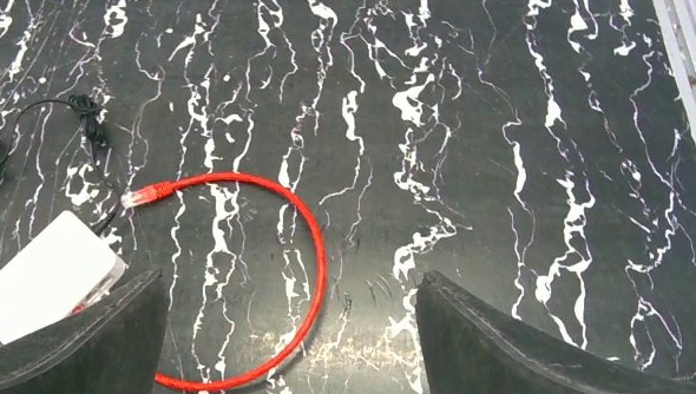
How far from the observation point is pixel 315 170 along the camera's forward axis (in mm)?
445

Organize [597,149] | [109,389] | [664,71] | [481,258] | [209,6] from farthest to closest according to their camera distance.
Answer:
[209,6], [664,71], [597,149], [481,258], [109,389]

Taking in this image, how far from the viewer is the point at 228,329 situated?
0.38 m

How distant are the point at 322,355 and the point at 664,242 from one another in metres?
0.28

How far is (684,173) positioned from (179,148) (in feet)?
1.41

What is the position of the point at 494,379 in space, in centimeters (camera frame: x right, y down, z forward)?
(2.6, 3.2, 9.2)

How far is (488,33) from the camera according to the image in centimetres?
51.1

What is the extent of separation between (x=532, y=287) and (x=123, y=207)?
34.2 centimetres

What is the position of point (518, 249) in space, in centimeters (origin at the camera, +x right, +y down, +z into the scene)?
(13.3, 4.2, 41.6)

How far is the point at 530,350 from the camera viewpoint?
0.296 ft

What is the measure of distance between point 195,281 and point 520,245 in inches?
10.26

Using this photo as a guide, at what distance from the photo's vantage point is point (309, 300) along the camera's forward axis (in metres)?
0.40

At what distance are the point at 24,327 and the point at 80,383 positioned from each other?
0.34m

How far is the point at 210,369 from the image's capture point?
0.37 meters

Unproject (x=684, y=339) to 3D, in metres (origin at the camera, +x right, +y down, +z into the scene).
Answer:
(0.242, 0.103, 0.388)

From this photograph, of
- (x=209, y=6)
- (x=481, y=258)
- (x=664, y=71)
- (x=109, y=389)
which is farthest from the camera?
(x=209, y=6)

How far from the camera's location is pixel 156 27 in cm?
51.5

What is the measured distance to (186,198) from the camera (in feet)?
1.42

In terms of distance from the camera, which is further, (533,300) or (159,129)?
(159,129)

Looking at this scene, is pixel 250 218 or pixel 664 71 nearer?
pixel 250 218

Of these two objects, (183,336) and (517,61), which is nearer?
(183,336)

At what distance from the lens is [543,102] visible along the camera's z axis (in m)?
0.48

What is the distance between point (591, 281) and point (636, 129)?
149mm
